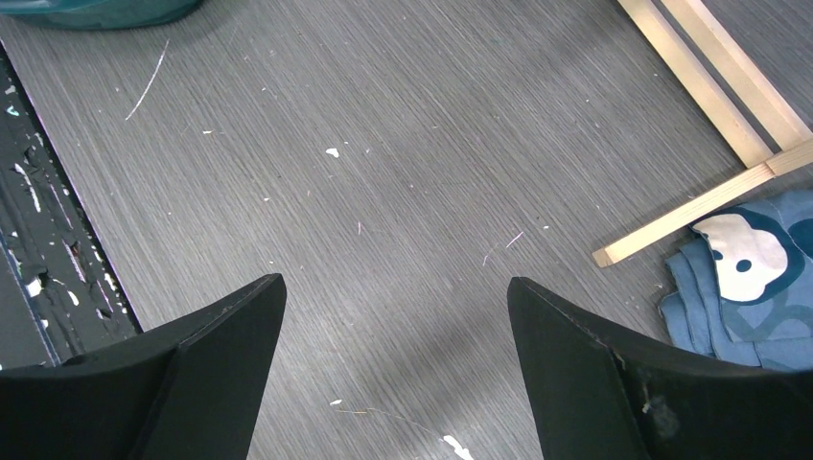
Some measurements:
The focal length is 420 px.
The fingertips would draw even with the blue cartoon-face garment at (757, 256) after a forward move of 70mm.
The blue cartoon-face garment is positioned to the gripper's right.
